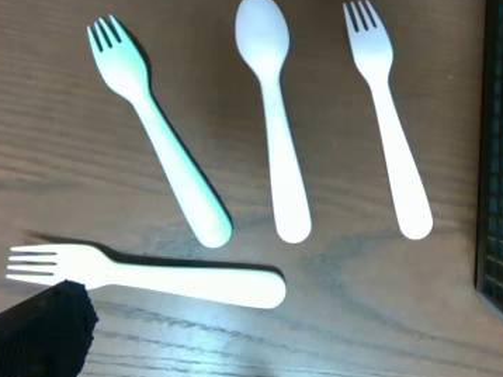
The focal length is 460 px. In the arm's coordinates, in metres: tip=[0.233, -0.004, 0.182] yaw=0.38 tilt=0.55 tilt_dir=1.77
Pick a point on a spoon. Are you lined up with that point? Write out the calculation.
Spoon: pixel (260, 26)
Going straight down, the gripper lands at: (264, 224)
Gap right in the image ~ -0.005 m
Gap up in the image ~ 0.125 m
Image right, in the arm's axes = (cos(yaw), sin(yaw)) = (cos(0.38), sin(0.38)) = (0.929, 0.371)
Image up, in the arm's axes = (-sin(yaw), cos(yaw)) = (-0.371, 0.929)
Move = gap right * image right + gap up * image up = -0.005 * (0.929, 0.371) + 0.125 * (-0.371, 0.929) = (-0.051, 0.114) m
Target = tip + move = (0.233, -0.004) + (-0.051, 0.114) = (0.182, 0.110) m
Length of the move = sqrt((-0.051)**2 + 0.114**2) = 0.125 m
Lined up (within 0.02 m)? 0.125 >= 0.02, so no
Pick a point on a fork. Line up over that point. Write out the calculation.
Fork: pixel (370, 40)
Going straight down, the gripper lands at: (264, 224)
Gap right in the image ~ 0.065 m
Gap up in the image ~ 0.118 m
Image right, in the arm's axes = (cos(yaw), sin(yaw)) = (cos(0.38), sin(0.38)) = (0.929, 0.371)
Image up, in the arm's axes = (-sin(yaw), cos(yaw)) = (-0.371, 0.929)
Move = gap right * image right + gap up * image up = 0.065 * (0.929, 0.371) + 0.118 * (-0.371, 0.929) = (0.017, 0.134) m
Target = tip + move = (0.233, -0.004) + (0.017, 0.134) = (0.250, 0.130) m
Length of the move = sqrt(0.017**2 + 0.134**2) = 0.135 m
Already lined up (within 0.02 m)? 0.135 >= 0.02, so no
